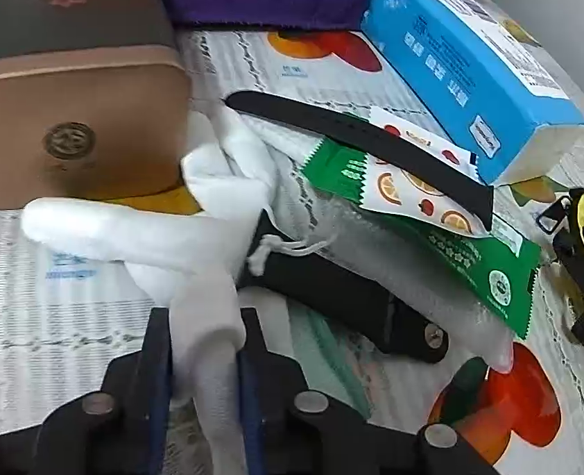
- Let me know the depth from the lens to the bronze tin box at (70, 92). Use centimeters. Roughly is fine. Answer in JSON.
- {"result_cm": 11}
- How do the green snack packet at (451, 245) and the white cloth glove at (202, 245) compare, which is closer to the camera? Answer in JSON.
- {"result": "white cloth glove"}
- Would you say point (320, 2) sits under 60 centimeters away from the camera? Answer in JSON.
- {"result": true}
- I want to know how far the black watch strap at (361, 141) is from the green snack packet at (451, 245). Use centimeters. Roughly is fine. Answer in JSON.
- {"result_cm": 6}
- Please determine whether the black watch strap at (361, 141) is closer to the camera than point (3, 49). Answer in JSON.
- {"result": false}
